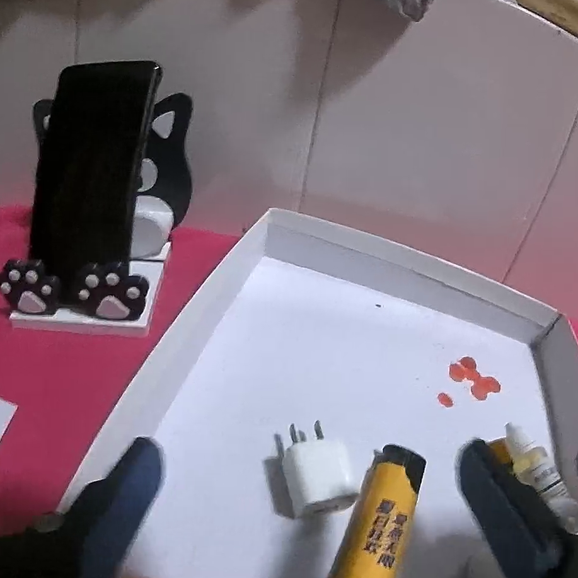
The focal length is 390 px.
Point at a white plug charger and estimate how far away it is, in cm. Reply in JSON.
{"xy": [316, 466], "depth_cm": 15.6}
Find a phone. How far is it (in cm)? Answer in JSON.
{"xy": [102, 108], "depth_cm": 18.1}
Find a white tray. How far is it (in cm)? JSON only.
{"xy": [333, 324], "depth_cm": 25.6}
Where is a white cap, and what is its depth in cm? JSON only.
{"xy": [519, 441], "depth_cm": 19.5}
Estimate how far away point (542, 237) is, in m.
0.285
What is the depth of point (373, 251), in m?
0.275
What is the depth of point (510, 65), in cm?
19.3
